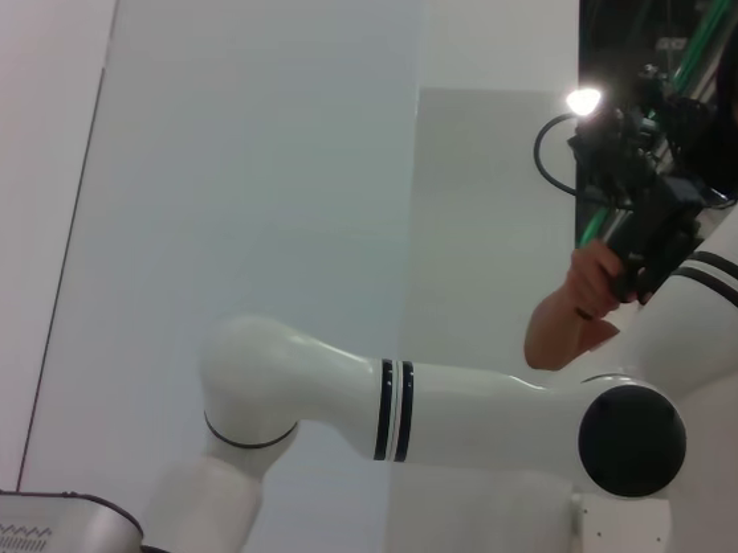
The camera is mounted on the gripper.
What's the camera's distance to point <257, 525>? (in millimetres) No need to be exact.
857 mm
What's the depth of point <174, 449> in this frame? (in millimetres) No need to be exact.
879 mm
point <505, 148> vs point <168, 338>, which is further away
point <505, 148>
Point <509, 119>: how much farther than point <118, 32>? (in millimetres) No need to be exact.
1041 mm
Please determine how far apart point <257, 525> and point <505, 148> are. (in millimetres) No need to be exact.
1383 mm
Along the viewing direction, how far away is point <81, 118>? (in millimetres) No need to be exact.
945 mm
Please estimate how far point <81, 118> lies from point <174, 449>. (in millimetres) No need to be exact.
400 mm
